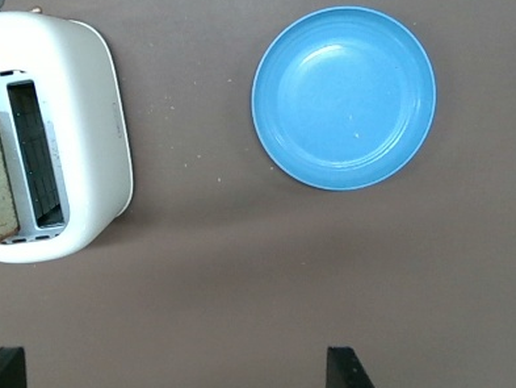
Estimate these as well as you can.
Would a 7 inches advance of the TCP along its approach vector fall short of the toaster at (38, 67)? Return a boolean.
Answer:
True
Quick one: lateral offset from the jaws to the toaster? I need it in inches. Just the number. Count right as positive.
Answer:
-5.3
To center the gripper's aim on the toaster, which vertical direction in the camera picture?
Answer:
up
